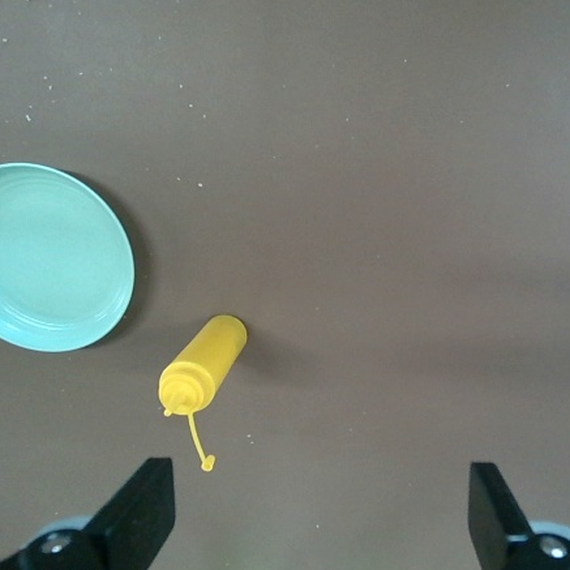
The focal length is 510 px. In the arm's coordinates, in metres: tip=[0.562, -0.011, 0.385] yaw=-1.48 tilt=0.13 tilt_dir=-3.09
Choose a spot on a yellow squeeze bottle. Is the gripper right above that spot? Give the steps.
Yellow squeeze bottle: at (192, 378)
Where the gripper would land: (347, 256)
Gap right in the image ≈ -0.126 m
Gap up in the image ≈ -0.074 m
Image right, in the arm's axes = (cos(yaw), sin(yaw)) = (cos(-1.48), sin(-1.48)) = (0.091, -0.996)
Image up, in the arm's axes = (-sin(yaw), cos(yaw)) = (0.996, 0.091)
Move = gap right × image right + gap up × image up = -0.126 × (0.091, -0.996) + (-0.074) × (0.996, 0.091) = (-0.085, 0.119) m
Target = tip + move = (0.562, -0.011) + (-0.085, 0.119) = (0.477, 0.108) m
Length of the move = √((-0.085)² + 0.119²) = 0.146 m
Lined up (within 0.02 m)? 0.146 ≥ 0.02, so no
